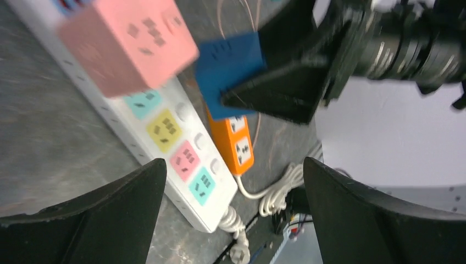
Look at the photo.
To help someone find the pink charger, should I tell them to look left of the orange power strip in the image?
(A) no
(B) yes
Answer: B
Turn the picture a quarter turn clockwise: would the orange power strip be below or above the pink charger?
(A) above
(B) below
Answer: B
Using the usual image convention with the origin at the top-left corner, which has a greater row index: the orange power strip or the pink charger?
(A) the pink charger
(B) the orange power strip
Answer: B
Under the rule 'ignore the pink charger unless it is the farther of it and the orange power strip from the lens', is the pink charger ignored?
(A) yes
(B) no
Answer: A
